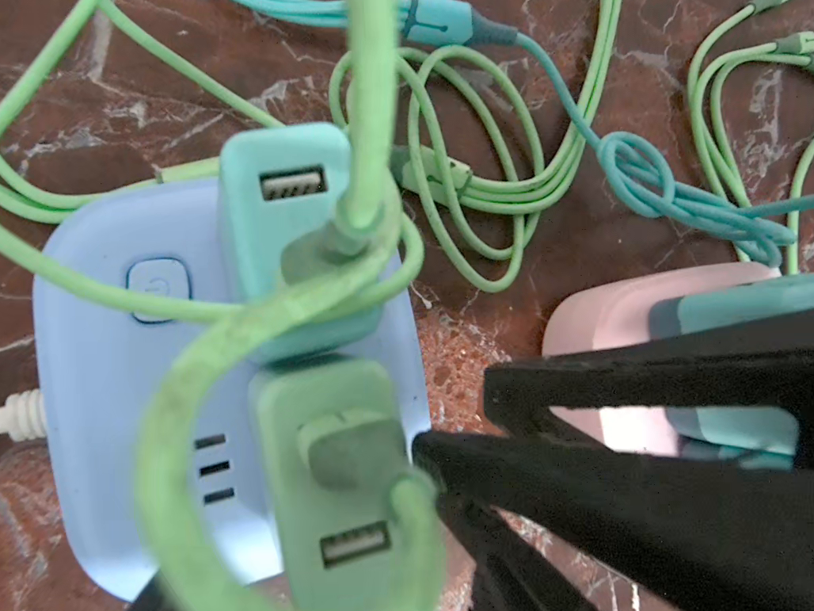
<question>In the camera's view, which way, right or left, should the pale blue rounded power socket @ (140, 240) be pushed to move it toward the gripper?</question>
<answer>right</answer>
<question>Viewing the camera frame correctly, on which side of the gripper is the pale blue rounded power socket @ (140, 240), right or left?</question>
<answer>left</answer>
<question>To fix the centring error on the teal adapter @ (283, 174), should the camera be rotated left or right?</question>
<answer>left</answer>
